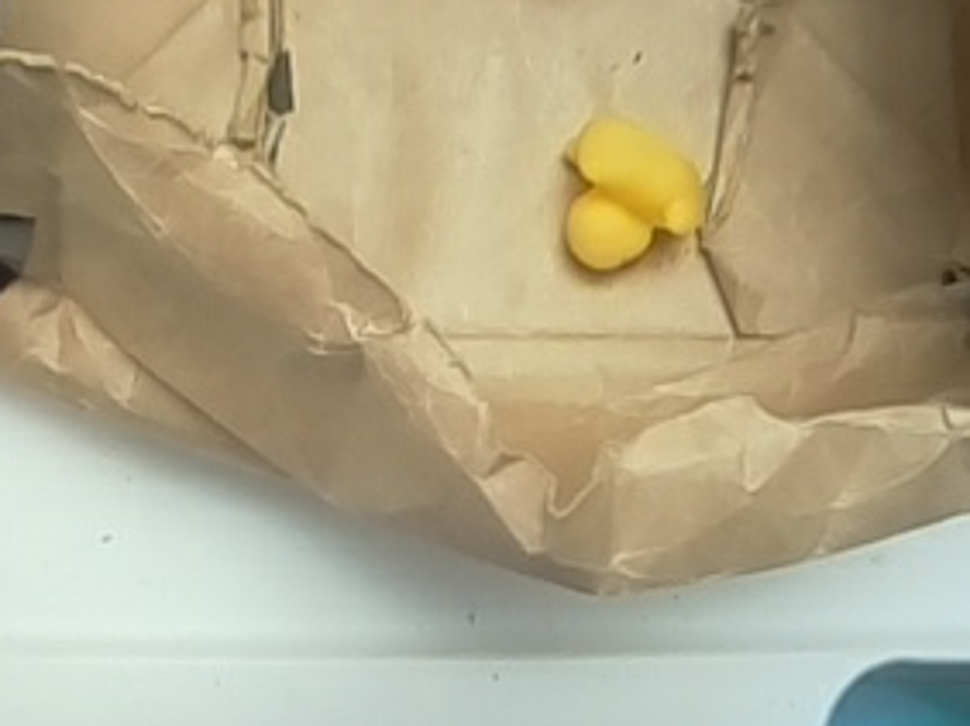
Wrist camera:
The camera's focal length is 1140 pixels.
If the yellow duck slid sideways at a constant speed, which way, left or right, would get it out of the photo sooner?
right
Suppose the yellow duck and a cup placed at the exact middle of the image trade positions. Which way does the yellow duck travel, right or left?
left
